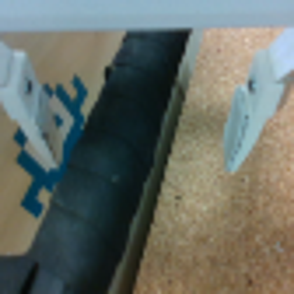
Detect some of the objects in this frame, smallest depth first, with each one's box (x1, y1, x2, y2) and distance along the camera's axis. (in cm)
- black plastic part: [28, 32, 189, 294], 11.6 cm
- cork board: [0, 32, 122, 256], 21.8 cm
- cork board: [133, 28, 294, 294], 27.0 cm

